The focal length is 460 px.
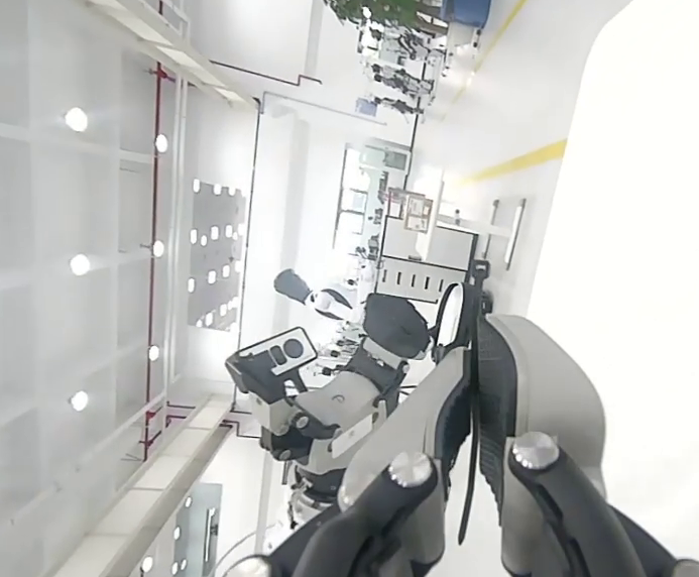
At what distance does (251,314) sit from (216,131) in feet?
8.76

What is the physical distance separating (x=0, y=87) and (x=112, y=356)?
10.423ft

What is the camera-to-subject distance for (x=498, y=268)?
125.78 inches

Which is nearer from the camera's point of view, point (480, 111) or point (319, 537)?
point (319, 537)

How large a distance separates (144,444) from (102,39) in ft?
17.87

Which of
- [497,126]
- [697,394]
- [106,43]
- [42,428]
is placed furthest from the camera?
[106,43]

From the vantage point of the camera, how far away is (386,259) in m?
3.88

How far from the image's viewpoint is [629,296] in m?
0.43

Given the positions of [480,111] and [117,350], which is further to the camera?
[117,350]

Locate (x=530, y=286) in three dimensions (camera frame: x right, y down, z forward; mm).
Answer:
(1081, -11, 2540)

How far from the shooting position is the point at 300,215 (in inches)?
292.71

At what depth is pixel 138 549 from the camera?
637.8 centimetres

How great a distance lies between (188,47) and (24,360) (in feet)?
13.61

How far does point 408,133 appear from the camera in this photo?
22.461ft

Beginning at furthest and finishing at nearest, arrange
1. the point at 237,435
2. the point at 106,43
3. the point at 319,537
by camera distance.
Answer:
1. the point at 237,435
2. the point at 106,43
3. the point at 319,537

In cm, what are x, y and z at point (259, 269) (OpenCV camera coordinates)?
(-125.5, -22.8, 766.8)

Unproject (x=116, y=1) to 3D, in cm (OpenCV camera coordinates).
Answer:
(-221.1, -288.3, 588.5)

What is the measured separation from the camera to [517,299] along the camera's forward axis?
2.70 metres

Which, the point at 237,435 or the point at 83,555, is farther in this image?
the point at 237,435

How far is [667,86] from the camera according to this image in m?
0.44

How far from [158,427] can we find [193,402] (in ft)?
1.91

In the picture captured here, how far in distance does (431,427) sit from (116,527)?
7812 millimetres

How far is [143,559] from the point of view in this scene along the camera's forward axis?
6336 mm
